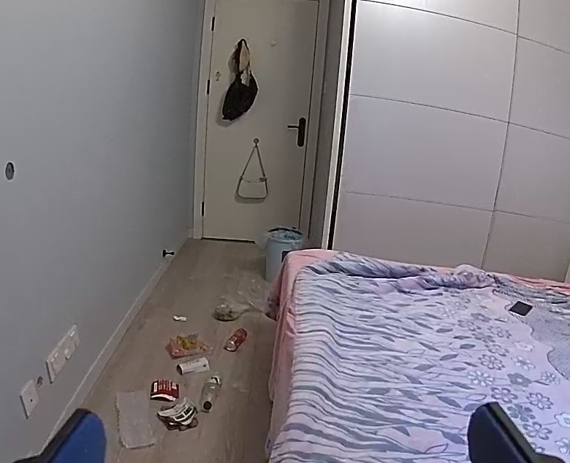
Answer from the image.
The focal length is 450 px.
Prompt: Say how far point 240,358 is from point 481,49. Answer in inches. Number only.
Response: 83.9

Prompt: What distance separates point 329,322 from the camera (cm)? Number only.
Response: 137.5

